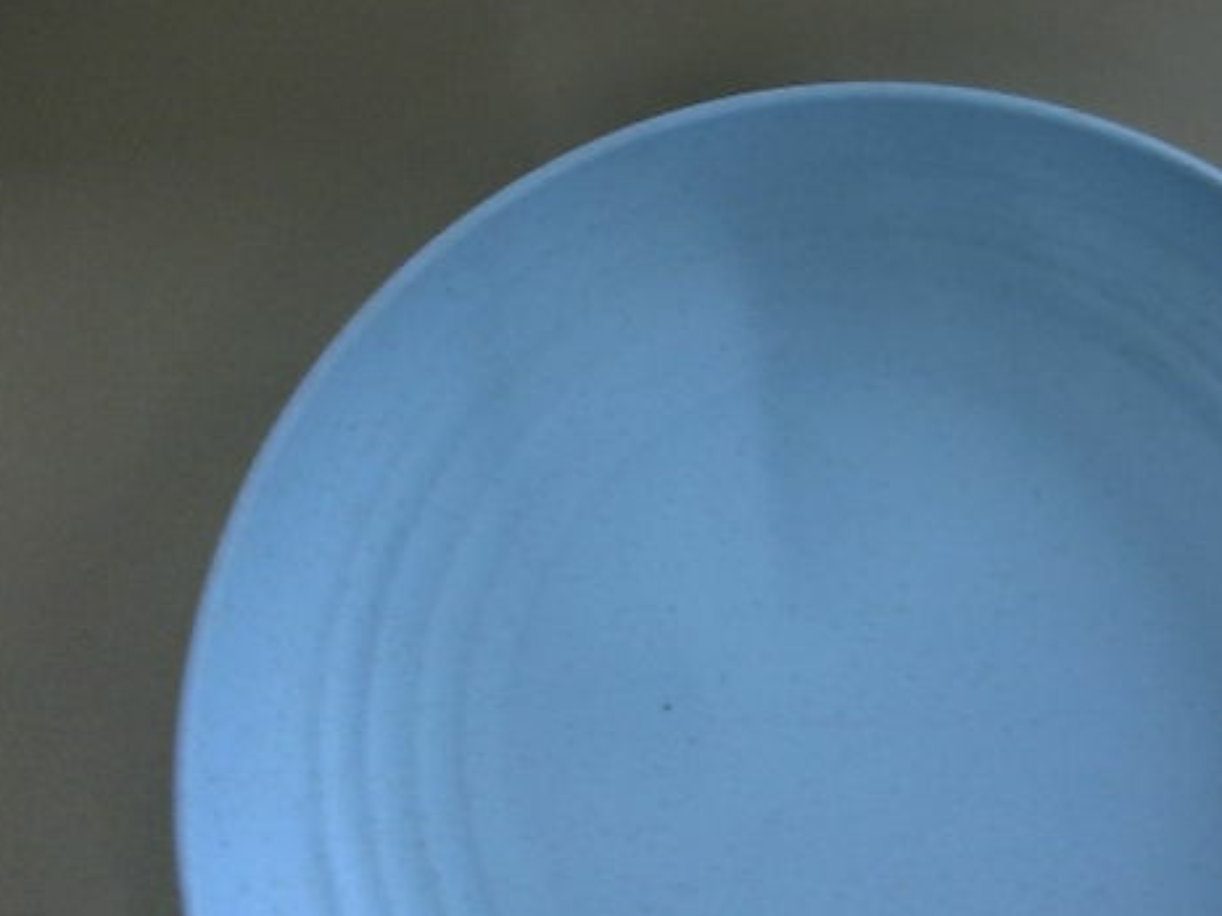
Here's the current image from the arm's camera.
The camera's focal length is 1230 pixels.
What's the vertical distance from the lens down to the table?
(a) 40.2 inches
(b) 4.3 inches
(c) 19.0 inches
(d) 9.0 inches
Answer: d
